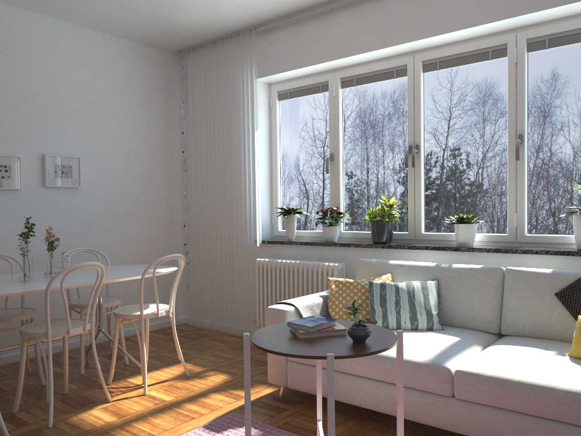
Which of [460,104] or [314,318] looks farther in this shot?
[460,104]

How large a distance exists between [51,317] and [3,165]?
1.35 meters

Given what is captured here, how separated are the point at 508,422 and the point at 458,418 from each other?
232 mm

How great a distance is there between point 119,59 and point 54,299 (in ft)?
7.64

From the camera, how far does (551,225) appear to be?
3.42m

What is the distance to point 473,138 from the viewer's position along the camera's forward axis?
3724 mm

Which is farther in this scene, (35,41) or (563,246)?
(35,41)

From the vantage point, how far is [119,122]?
4863 mm

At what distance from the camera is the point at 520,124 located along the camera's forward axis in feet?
11.4

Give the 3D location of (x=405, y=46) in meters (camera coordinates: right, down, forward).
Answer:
(0.88, -1.37, 3.84)

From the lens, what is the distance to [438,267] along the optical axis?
3.32m

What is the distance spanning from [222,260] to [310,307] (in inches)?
74.2

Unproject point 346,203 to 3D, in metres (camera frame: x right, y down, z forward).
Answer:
(0.50, -0.21, 4.44)

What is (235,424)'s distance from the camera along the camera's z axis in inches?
111

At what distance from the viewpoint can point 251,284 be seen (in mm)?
4756

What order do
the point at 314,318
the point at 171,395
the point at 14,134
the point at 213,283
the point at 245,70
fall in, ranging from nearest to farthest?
the point at 314,318, the point at 171,395, the point at 14,134, the point at 245,70, the point at 213,283

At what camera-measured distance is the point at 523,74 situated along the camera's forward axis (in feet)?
11.3

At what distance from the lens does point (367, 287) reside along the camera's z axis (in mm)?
3372

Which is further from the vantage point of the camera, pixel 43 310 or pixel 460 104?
pixel 43 310

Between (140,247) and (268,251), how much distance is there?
4.45 ft

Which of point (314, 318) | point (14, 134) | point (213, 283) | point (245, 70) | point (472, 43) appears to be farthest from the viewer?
point (213, 283)

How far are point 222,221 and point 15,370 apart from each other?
215 cm

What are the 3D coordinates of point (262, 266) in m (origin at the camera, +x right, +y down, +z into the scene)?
(-0.24, 0.35, 4.47)
